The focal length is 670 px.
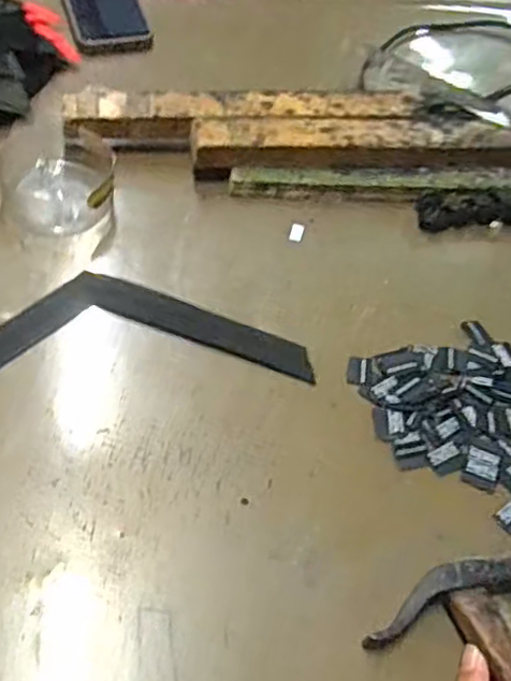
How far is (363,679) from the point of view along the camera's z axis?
39.3 centimetres

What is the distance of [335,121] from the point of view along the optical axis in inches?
25.22

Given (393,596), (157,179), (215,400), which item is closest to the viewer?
(393,596)

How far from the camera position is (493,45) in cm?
79.7

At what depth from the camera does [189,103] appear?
62.9 cm

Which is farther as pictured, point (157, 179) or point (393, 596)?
point (157, 179)

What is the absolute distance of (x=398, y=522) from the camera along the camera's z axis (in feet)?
1.52

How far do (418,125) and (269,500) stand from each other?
38.3 centimetres

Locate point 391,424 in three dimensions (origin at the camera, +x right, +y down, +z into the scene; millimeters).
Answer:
(94, 64, 502)

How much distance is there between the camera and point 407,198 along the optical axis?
648 mm

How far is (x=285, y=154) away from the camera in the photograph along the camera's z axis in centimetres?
62.1

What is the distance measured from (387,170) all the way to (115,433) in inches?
13.88

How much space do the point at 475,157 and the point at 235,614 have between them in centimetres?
46.8

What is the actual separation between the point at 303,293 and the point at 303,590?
245 millimetres

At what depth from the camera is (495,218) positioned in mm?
661

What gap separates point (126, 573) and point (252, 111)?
1.400 feet

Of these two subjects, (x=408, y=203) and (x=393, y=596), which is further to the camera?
(x=408, y=203)

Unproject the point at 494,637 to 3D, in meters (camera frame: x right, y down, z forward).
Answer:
(0.137, 0.175, 0.402)

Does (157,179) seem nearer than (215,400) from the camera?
No

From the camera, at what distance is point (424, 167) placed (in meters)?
0.66

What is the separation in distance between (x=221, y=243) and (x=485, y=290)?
22.3 cm

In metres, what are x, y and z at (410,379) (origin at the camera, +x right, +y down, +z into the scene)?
(0.111, 0.033, 0.524)

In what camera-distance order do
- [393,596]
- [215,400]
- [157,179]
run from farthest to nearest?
[157,179] → [215,400] → [393,596]
